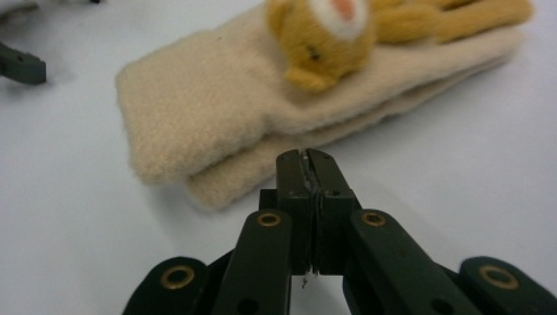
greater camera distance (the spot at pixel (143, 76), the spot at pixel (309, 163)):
The spot at pixel (143, 76)
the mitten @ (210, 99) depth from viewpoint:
12.4 centimeters
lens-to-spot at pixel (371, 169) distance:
13.2 centimeters
